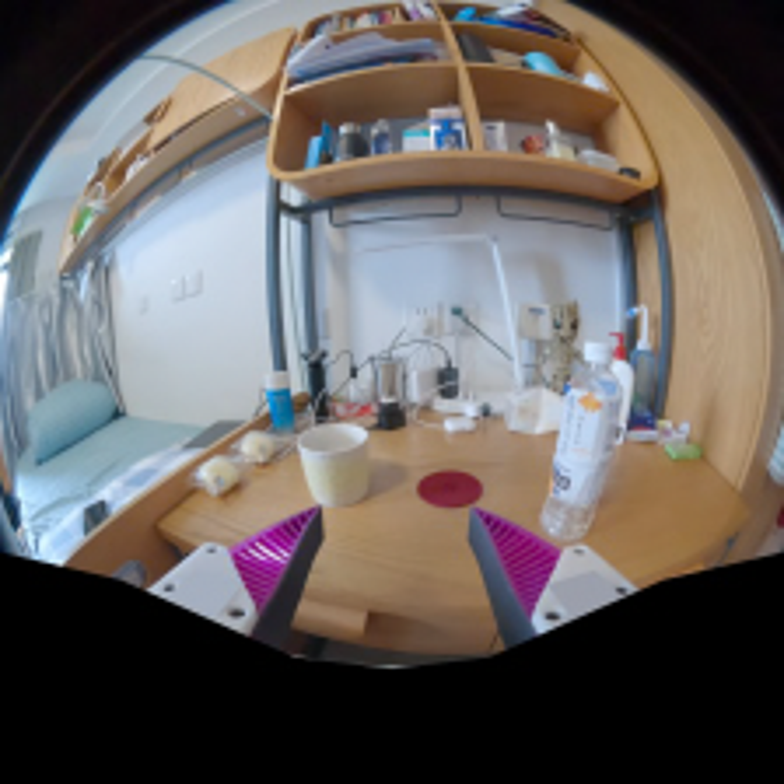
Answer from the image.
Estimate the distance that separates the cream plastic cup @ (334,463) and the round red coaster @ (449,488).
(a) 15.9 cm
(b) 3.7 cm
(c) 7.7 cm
a
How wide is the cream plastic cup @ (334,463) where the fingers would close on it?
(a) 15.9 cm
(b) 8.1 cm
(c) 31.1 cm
b
